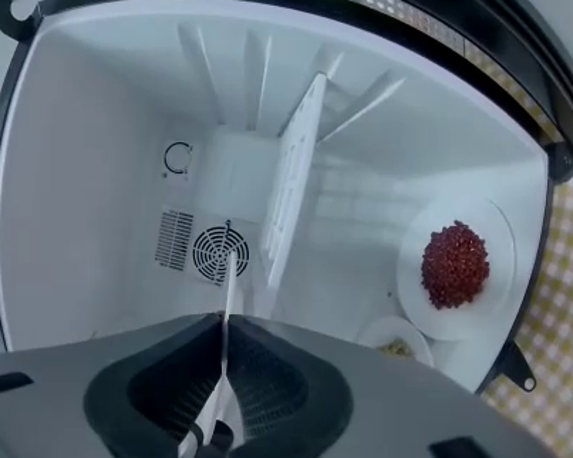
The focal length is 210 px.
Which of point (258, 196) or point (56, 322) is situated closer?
point (56, 322)

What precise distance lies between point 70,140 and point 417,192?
1.347 feet

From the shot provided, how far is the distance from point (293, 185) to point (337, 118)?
94mm

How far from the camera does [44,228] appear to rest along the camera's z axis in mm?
106

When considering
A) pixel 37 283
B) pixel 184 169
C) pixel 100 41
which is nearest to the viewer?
pixel 100 41

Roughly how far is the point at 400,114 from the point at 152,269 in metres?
0.358

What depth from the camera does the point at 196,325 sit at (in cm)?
8.9

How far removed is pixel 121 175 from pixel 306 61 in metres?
0.225

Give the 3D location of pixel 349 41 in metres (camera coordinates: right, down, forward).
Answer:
(0.039, -0.095, 0.093)

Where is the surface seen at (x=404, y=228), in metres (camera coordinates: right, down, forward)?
(0.178, 0.000, 0.324)

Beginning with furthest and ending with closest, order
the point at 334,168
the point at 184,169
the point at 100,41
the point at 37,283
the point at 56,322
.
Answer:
the point at 334,168
the point at 184,169
the point at 56,322
the point at 37,283
the point at 100,41

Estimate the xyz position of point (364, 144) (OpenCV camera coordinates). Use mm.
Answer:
(87, -89, 227)

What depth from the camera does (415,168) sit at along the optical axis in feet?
0.841

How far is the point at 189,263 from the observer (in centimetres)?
29.5

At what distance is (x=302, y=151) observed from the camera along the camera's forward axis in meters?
0.133

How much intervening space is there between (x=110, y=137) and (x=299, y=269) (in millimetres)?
302

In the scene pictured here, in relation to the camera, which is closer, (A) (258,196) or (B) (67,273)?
(B) (67,273)

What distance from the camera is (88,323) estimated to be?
0.607 ft

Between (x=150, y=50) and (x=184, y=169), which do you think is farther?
(x=184, y=169)

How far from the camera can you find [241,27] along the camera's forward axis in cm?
8.7

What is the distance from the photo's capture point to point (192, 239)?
29.0 cm

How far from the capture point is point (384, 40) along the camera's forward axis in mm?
93
